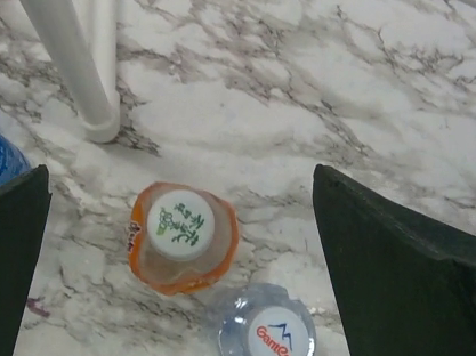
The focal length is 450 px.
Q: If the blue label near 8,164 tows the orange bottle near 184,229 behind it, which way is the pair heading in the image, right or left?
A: left
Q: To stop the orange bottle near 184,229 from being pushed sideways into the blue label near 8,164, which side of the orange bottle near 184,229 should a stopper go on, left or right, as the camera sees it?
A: left
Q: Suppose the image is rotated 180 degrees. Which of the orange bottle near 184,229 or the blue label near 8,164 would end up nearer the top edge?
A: the orange bottle
